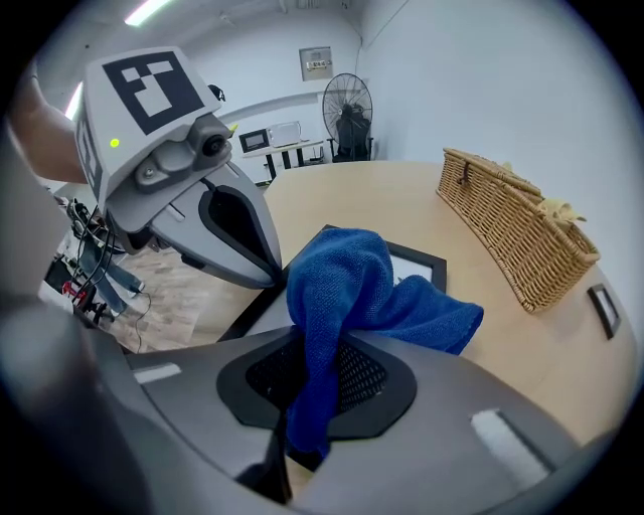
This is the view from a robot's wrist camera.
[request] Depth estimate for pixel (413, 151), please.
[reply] Approx. 113.2 centimeters.
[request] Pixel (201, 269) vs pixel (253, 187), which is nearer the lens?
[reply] Pixel (201, 269).
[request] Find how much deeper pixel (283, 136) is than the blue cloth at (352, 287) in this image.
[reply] Approx. 122.9 centimeters.
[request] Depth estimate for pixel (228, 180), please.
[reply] Approx. 11.1 centimeters.
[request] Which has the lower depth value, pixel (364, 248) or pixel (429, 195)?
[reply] Pixel (364, 248).
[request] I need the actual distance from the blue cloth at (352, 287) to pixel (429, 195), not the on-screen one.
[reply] Approx. 31.0 centimeters.
